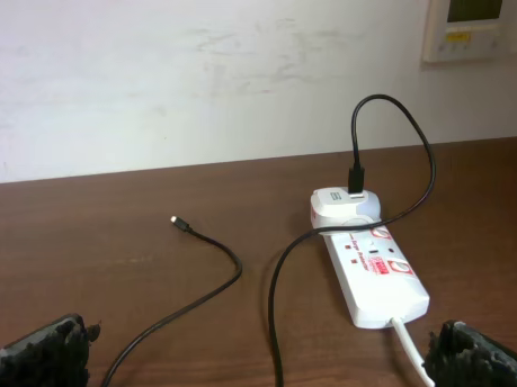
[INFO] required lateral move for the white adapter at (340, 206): right
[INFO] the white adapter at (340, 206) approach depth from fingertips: 26.1 cm
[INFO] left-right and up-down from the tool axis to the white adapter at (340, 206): right by 7.4 cm, then down by 8.6 cm
